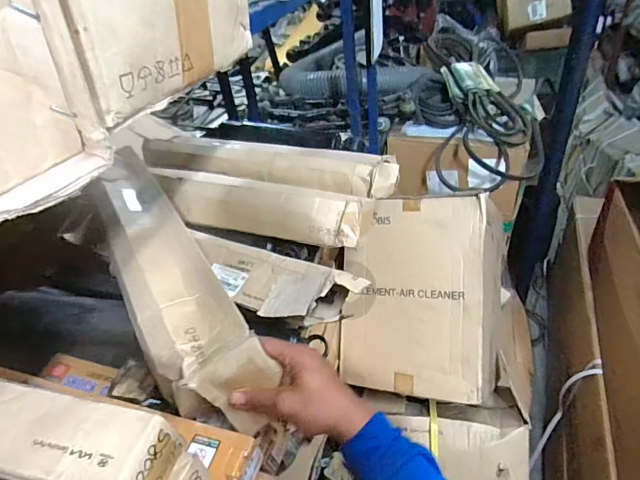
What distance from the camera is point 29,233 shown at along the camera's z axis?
2.614 feet

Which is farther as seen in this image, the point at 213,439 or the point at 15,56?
the point at 213,439

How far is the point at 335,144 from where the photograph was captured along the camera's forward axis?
97.6 cm

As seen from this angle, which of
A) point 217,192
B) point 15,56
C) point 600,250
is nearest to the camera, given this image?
point 15,56

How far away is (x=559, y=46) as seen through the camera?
76.71 inches

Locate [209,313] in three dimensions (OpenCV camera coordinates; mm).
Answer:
(-138, 92, 533)

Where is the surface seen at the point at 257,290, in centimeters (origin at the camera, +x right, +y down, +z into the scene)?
(-9.1, 7.4, 63.0)

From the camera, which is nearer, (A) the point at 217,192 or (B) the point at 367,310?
(A) the point at 217,192

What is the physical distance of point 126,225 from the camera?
65.6cm

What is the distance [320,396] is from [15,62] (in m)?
0.350

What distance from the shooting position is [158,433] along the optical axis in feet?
1.072

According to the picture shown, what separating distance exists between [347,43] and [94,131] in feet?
2.851

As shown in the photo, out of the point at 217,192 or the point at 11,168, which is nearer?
the point at 11,168

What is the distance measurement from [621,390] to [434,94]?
95.2cm

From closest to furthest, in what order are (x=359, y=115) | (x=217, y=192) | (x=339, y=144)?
1. (x=217, y=192)
2. (x=339, y=144)
3. (x=359, y=115)

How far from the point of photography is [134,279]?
0.576 metres

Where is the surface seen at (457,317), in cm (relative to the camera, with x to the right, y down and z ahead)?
(29.8, 16.7, 89.7)

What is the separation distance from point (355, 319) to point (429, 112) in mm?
725

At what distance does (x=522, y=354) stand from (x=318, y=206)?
943 mm

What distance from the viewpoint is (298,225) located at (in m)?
0.764

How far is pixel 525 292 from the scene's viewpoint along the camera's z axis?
187.1cm

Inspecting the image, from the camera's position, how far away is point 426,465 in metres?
0.405

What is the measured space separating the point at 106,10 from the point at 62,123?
7.1 cm
